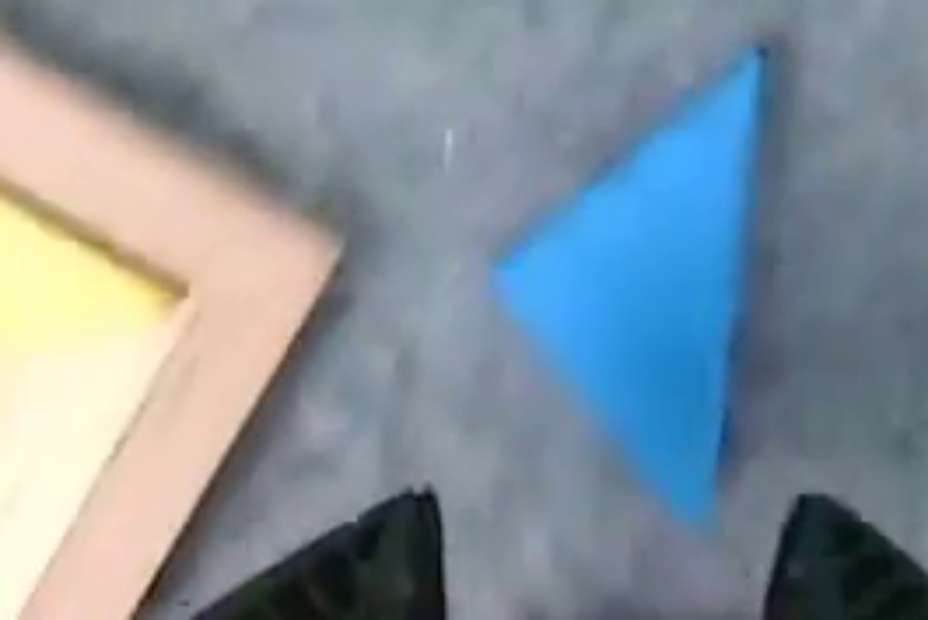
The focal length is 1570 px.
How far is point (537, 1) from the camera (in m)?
0.160
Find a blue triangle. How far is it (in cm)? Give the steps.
Location: (621, 281)
Edges: (505, 256), (741, 288)
Apparent size = √((741 − 505)² + (288 − 256)²) = 238 px
Actual size ≈ 2.4 cm
Depth = focal length × actual size ÷ apparent size = 1570 × 2.4 ÷ 238 = 15.8 cm
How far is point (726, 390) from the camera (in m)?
0.162
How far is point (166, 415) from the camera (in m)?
0.156
